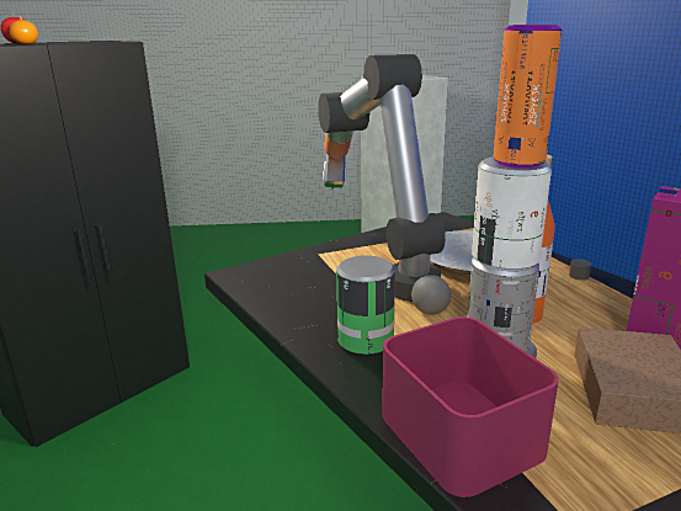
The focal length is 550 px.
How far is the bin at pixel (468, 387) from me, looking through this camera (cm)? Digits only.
63.1
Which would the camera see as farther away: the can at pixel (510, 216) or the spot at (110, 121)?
spot at (110, 121)
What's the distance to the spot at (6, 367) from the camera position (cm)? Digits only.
159.2
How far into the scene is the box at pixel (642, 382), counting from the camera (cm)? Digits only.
56.9
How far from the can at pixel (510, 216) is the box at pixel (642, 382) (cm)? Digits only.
22.5
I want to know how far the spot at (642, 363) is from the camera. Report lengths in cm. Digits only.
59.9
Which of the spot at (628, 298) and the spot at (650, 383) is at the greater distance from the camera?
spot at (628, 298)
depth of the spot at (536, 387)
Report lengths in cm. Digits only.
53.5
